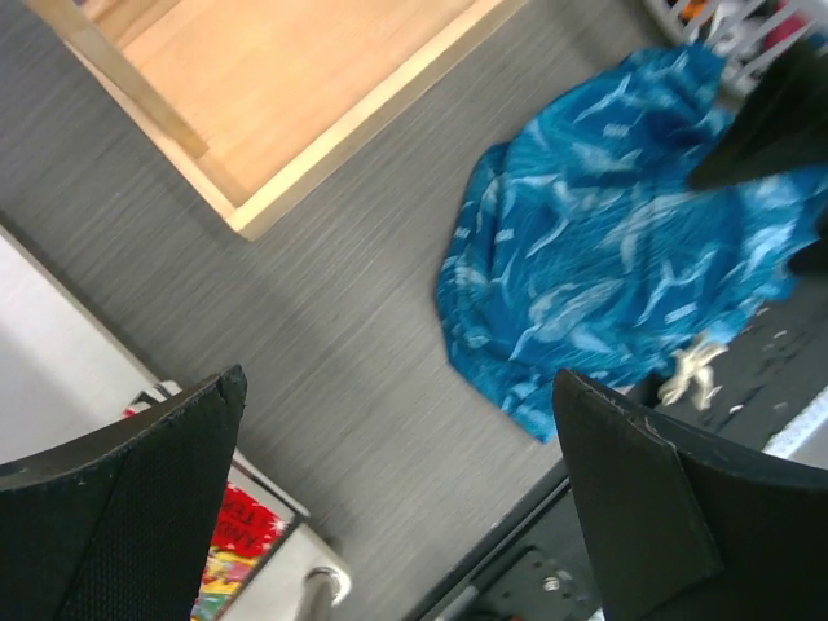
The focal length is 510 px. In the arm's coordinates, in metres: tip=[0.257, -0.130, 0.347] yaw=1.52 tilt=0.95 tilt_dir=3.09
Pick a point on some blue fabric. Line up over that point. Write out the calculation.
Blue fabric: pixel (588, 264)
Spot straight below the gripper: (403, 358)
Offset right in the image ≈ 0.153 m
Offset up in the image ≈ 0.079 m
Image right, in the arm's axes = (cos(yaw), sin(yaw)) = (cos(1.52), sin(1.52)) = (0.051, 0.999)
Image up, in the arm's axes = (-sin(yaw), cos(yaw)) = (-0.999, 0.051)
Move = offset right × image right + offset up × image up = 0.153 × (0.051, 0.999) + 0.079 × (-0.999, 0.051) = (-0.071, 0.157) m
Goal = tip + move = (0.257, -0.130) + (-0.071, 0.157) = (0.186, 0.027) m
Distance to move = √((-0.071)² + 0.157²) = 0.172 m
Already lined up (within 0.02 m)? 0.172 ≥ 0.02, so no
